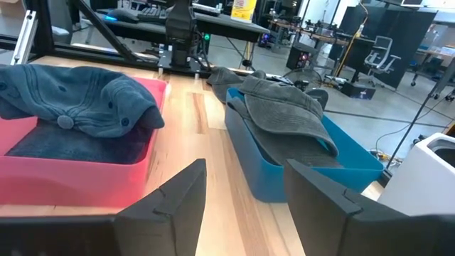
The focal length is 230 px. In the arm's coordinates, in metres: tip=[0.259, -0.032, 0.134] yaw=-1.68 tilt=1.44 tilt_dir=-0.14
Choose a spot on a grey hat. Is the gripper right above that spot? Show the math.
Grey hat: pixel (284, 107)
Spot straight below the gripper: below the picture
Offset right in the picture ≈ 0.093 m
Offset up in the picture ≈ 0.244 m
Picture right, in the arm's axes = (cos(yaw), sin(yaw)) = (cos(-1.68), sin(-1.68)) = (-0.109, -0.994)
Picture up, in the arm's axes = (-sin(yaw), cos(yaw)) = (0.994, -0.109)
Move = offset right × picture right + offset up × picture up = 0.093 × (-0.109, -0.994) + 0.244 × (0.994, -0.109) = (0.232, -0.119) m
Target = tip + move = (0.259, -0.032) + (0.232, -0.119) = (0.491, -0.151) m
Length of the move = √(0.232² + (-0.119)²) = 0.261 m
Lined up (within 0.02 m)? 0.261 ≥ 0.02, so no
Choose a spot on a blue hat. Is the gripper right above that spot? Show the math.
Blue hat: pixel (79, 100)
Spot straight below the gripper: below the picture
Offset right in the picture ≈ -0.187 m
Offset up in the picture ≈ 0.188 m
Picture right, in the arm's axes = (cos(yaw), sin(yaw)) = (cos(-1.68), sin(-1.68)) = (-0.109, -0.994)
Picture up, in the arm's axes = (-sin(yaw), cos(yaw)) = (0.994, -0.109)
Move = offset right × picture right + offset up × picture up = -0.187 × (-0.109, -0.994) + 0.188 × (0.994, -0.109) = (0.207, 0.165) m
Target = tip + move = (0.259, -0.032) + (0.207, 0.165) = (0.466, 0.133) m
Length of the move = √(0.207² + 0.165²) = 0.265 m
Lined up (within 0.02 m)? 0.265 ≥ 0.02, so no
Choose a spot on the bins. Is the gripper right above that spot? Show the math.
Bins: pixel (269, 182)
Spot straight below the gripper: below the picture
Offset right in the picture ≈ 0.065 m
Offset up in the picture ≈ 0.129 m
Picture right, in the arm's axes = (cos(yaw), sin(yaw)) = (cos(-1.68), sin(-1.68)) = (-0.109, -0.994)
Picture up, in the arm's axes = (-sin(yaw), cos(yaw)) = (0.994, -0.109)
Move = offset right × picture right + offset up × picture up = 0.065 × (-0.109, -0.994) + 0.129 × (0.994, -0.109) = (0.121, -0.079) m
Target = tip + move = (0.259, -0.032) + (0.121, -0.079) = (0.380, -0.111) m
Length of the move = √(0.121² + (-0.079)²) = 0.145 m
Lined up (within 0.02 m)? 0.145 ≥ 0.02, so no
